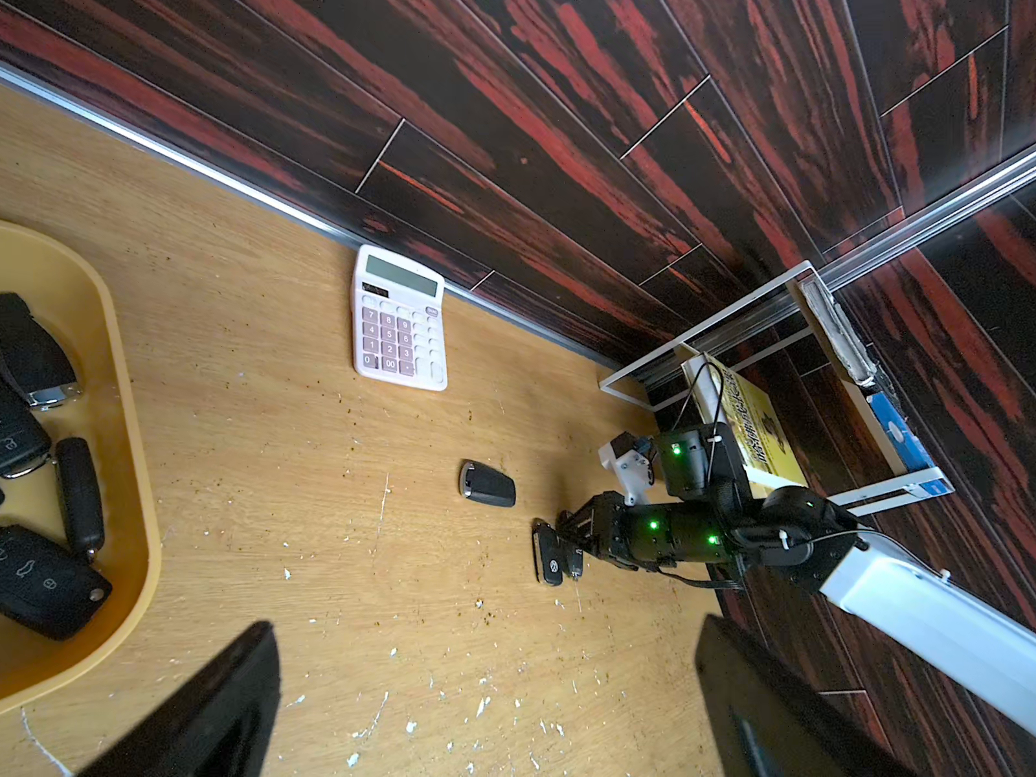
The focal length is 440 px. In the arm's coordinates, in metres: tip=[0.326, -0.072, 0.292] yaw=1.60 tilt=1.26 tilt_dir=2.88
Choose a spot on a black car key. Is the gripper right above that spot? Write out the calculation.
Black car key: pixel (21, 573)
Going straight down, the gripper lands at: (176, 724)
Error right in the picture ≈ -0.102 m
Error up in the picture ≈ 0.058 m
Picture right, in the arm's axes = (cos(yaw), sin(yaw)) = (cos(1.60), sin(1.60)) = (-0.029, 1.000)
Picture up, in the arm's axes = (-sin(yaw), cos(yaw)) = (-1.000, -0.029)
Move = error right · picture right + error up · picture up = -0.102 · (-0.029, 1.000) + 0.058 · (-1.000, -0.029) = (-0.055, -0.104) m
New position = tip + move = (0.326, -0.072) + (-0.055, -0.104) = (0.271, -0.176) m
Length of the move = √((-0.055)² + (-0.104)²) = 0.118 m
Lined up (within 0.02 m)? 0.118 ≥ 0.02, so no
